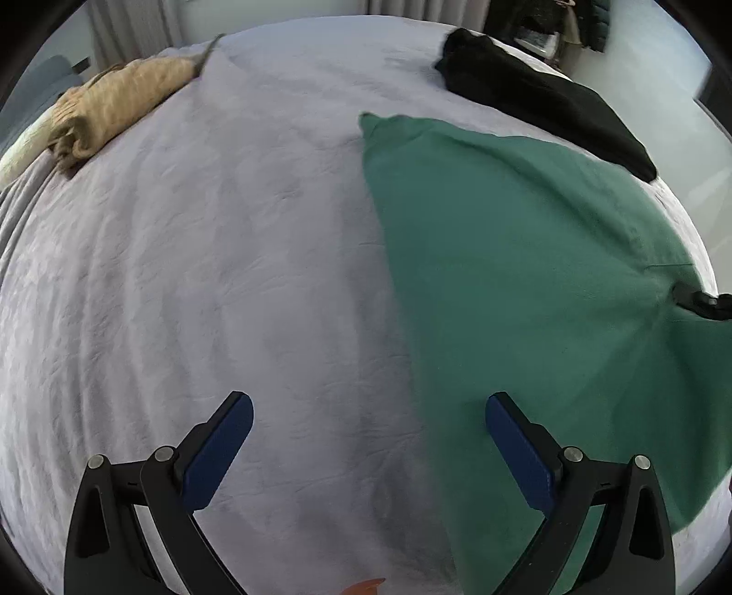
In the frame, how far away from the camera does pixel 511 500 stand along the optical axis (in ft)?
0.309

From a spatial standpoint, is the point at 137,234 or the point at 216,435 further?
the point at 137,234

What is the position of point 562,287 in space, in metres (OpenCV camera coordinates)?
(0.103, -0.011, 0.122)

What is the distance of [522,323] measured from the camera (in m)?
0.122

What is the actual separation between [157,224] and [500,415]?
11.85 inches

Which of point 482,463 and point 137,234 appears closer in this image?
point 482,463

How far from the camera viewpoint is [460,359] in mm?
125

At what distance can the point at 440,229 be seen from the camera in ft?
0.477

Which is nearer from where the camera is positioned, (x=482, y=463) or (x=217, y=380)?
(x=482, y=463)

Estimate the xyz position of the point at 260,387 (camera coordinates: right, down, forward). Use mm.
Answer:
(-65, 48, 158)

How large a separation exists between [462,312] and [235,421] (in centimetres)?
11.2

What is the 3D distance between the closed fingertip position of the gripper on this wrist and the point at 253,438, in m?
0.083

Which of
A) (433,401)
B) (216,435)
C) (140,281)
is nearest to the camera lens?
(216,435)

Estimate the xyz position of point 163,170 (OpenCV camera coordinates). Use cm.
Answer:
(-23.7, -16.0, 23.3)

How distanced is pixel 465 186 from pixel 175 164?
1.006ft

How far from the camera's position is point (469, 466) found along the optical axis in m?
0.106

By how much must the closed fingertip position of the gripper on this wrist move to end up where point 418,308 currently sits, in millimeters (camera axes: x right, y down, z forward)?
(26, -35, 11)

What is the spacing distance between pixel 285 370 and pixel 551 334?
5.90 inches

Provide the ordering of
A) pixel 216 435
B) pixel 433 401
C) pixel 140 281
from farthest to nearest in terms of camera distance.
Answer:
pixel 140 281, pixel 433 401, pixel 216 435

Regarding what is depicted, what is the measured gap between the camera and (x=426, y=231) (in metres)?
0.148

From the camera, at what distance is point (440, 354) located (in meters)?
0.129

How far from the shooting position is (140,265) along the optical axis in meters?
0.190

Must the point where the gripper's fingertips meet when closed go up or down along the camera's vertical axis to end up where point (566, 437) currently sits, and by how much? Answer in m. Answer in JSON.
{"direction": "down", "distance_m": 0.027}

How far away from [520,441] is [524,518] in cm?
6.0

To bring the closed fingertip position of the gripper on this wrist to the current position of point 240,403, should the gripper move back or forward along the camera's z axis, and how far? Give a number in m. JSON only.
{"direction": "back", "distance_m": 0.029}

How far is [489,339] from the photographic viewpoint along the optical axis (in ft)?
0.405

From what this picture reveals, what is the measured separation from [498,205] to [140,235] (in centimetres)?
30.1
